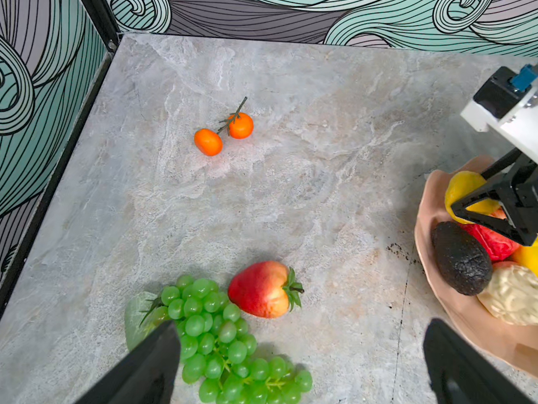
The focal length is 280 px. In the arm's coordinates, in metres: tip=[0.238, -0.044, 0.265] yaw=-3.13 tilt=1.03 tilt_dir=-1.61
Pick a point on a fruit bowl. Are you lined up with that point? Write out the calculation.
Fruit bowl: at (532, 347)
Spot straight below the gripper: (279, 351)
Gap right in the image: about 0.283 m
Gap up in the image: about 0.002 m
Image right, in the arm's axes = (cos(yaw), sin(yaw)) = (cos(-3.13), sin(-3.13)) = (-1.000, -0.012)
Image up, in the arm's axes = (-sin(yaw), cos(yaw)) = (0.012, -1.000)
Move = gap right * image right + gap up * image up = 0.283 * (-1.000, -0.012) + 0.002 * (0.012, -1.000) = (-0.283, -0.005) m
New position = tip + move = (0.238, -0.044) + (-0.283, -0.005) = (-0.045, -0.049) m
Length of the move = sqrt((-0.283)^2 + (-0.005)^2) = 0.283 m
Lined up (within 0.02 m)? 0.283 >= 0.02, so no
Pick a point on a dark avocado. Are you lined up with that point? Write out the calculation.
Dark avocado: at (463, 258)
Spot straight below the gripper: (279, 351)
Gap right in the image: about 0.203 m
Gap up in the image: about 0.083 m
Image right, in the arm's axes = (cos(yaw), sin(yaw)) = (cos(-3.13), sin(-3.13)) = (-1.000, -0.012)
Image up, in the arm's axes = (-sin(yaw), cos(yaw)) = (0.012, -1.000)
Move = gap right * image right + gap up * image up = 0.203 * (-1.000, -0.012) + 0.083 * (0.012, -1.000) = (-0.202, -0.085) m
New position = tip + move = (0.238, -0.044) + (-0.202, -0.085) = (0.036, -0.129) m
Length of the move = sqrt((-0.202)^2 + (-0.085)^2) = 0.219 m
Lined up (within 0.02 m)? 0.219 >= 0.02, so no
